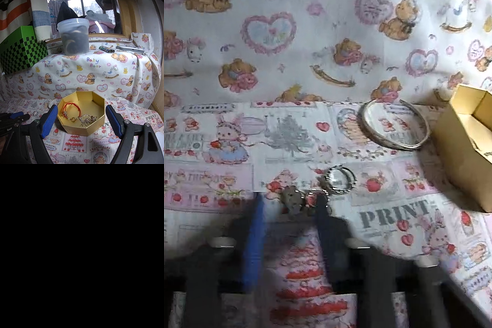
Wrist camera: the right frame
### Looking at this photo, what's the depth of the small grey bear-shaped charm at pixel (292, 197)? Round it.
Approx. 14 cm

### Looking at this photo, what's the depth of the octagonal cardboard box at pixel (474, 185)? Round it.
Approx. 16 cm

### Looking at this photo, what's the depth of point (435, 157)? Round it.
Approx. 19 cm

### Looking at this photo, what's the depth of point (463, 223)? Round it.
Approx. 15 cm

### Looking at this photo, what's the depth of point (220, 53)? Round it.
Approx. 13 cm

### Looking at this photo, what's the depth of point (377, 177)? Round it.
Approx. 16 cm

